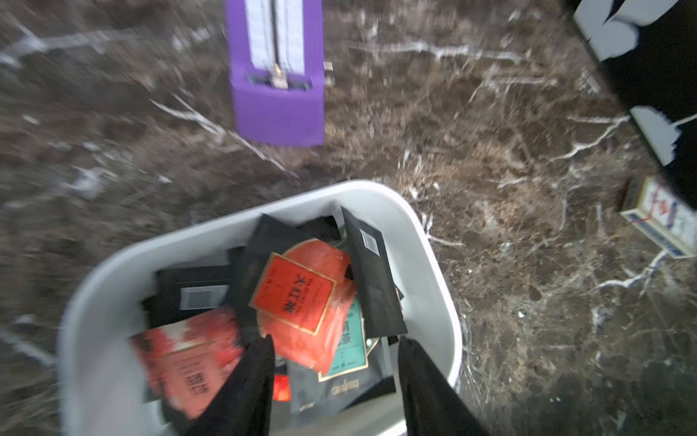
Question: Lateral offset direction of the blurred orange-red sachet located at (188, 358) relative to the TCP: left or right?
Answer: left

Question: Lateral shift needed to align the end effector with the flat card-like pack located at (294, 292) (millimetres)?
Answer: left: 35 millimetres

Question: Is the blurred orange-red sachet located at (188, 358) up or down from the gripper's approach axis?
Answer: down

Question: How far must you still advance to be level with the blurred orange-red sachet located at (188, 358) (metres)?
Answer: 0.05 metres

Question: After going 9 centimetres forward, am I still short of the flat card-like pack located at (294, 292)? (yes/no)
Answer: no

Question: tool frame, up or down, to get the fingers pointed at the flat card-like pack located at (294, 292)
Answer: down

